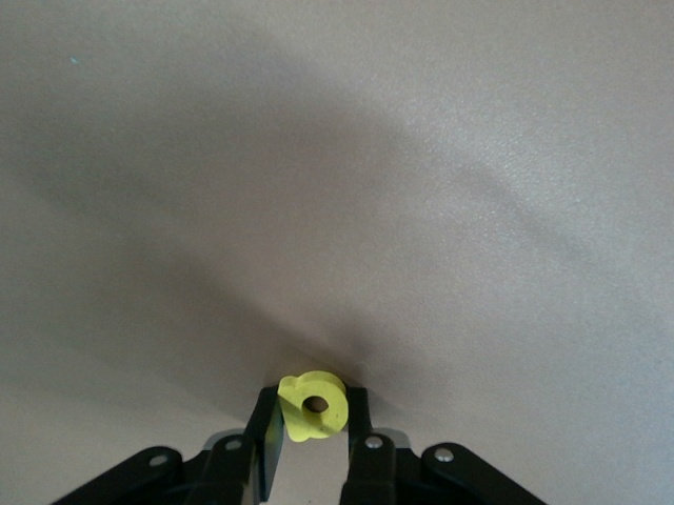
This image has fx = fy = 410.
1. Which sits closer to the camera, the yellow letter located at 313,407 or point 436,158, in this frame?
point 436,158
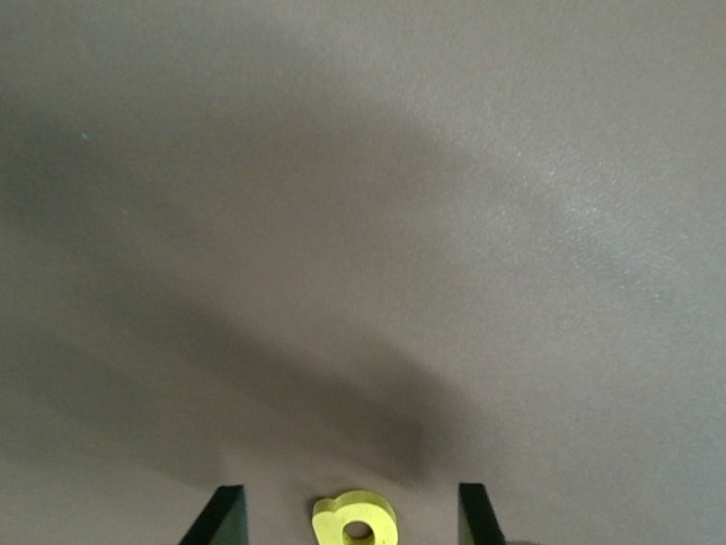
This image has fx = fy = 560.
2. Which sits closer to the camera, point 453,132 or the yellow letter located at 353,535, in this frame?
point 453,132
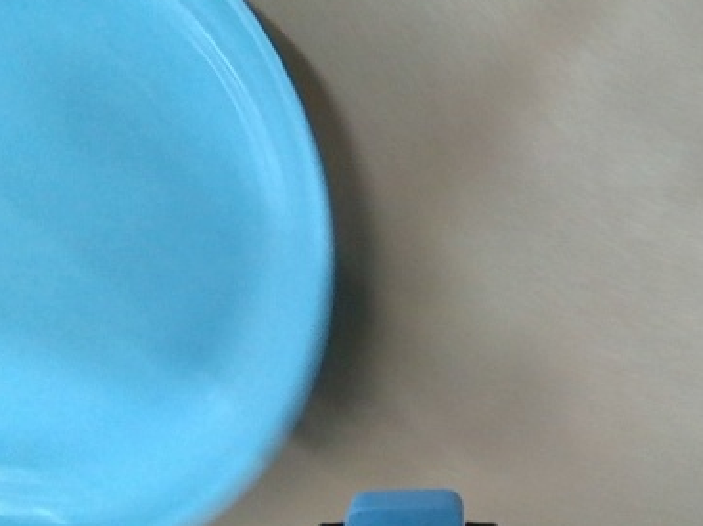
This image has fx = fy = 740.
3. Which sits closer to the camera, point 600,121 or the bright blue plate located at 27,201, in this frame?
point 600,121
